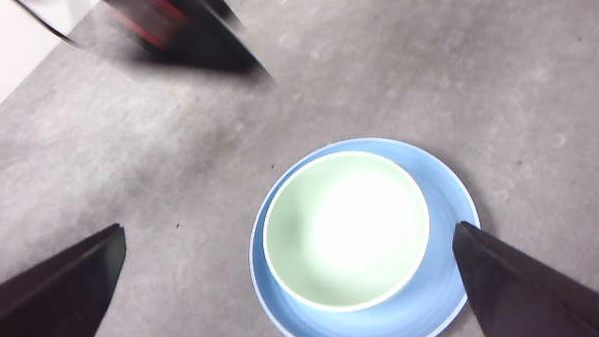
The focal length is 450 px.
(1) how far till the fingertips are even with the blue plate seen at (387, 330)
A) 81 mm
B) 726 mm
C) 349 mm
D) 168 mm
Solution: D)
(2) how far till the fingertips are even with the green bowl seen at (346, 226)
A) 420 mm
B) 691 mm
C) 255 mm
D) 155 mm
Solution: C)
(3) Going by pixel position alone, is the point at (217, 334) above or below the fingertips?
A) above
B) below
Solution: B)
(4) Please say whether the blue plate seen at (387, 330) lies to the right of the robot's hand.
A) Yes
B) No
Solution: A)
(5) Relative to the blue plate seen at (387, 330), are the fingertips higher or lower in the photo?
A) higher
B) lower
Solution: A)
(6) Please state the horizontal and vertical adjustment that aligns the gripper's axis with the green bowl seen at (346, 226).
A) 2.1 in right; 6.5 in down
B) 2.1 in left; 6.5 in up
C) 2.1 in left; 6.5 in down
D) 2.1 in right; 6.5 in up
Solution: A)
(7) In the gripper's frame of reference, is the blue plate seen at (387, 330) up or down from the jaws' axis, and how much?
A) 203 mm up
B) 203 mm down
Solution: B)
